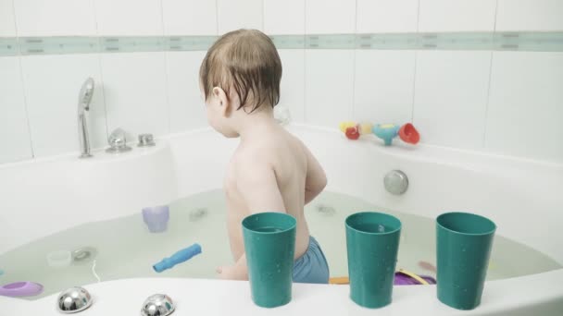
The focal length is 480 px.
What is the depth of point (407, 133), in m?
1.693
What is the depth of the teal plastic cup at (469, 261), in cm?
60.1
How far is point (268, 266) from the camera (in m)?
0.603
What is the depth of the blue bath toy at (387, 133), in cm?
171.0
